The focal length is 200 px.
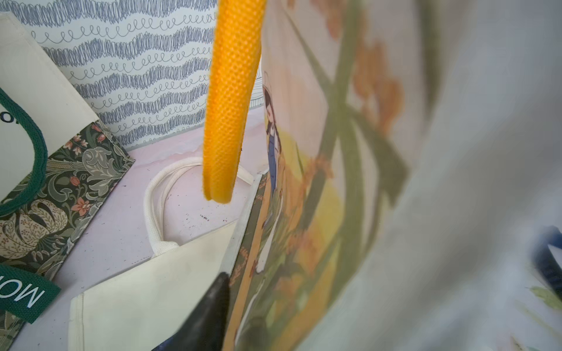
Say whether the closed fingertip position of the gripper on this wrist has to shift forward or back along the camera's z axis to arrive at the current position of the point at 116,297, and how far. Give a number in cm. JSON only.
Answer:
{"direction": "forward", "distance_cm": 15.5}

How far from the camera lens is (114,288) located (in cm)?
25.7

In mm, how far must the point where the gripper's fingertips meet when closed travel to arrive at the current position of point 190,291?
217

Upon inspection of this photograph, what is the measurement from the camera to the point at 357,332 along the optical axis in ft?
0.20

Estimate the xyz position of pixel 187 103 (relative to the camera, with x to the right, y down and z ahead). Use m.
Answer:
(-0.223, -0.157, 0.493)

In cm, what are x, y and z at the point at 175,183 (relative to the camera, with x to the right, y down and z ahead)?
(-19.6, 2.4, 37.9)

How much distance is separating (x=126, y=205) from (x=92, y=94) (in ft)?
0.73

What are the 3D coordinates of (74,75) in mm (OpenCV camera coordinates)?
(-369, -161, 359)

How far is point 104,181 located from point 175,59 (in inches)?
10.70

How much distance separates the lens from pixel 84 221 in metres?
0.31

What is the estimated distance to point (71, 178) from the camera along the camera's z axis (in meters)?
0.31

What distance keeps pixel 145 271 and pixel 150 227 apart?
0.182ft

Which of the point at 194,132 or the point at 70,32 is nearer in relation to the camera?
the point at 70,32

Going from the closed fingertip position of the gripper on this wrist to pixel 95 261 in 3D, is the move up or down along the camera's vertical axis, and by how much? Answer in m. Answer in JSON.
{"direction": "down", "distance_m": 0.071}

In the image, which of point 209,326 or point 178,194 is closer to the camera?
point 209,326

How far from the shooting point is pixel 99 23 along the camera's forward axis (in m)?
0.34

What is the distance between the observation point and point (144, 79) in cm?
41.8

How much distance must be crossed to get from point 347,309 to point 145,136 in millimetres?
553

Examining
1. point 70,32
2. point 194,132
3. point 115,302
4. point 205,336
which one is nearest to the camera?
point 205,336

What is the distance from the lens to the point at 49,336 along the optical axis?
0.735 feet

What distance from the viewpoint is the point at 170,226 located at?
1.043 feet

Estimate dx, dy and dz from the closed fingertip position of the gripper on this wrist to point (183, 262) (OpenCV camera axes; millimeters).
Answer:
(-132, 70, 182)

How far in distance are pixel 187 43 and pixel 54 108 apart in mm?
256

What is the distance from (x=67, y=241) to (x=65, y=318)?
0.10 m

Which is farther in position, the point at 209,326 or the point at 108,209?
the point at 108,209

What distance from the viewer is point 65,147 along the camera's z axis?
12.10 inches

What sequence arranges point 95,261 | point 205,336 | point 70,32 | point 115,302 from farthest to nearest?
point 70,32 > point 95,261 > point 115,302 > point 205,336
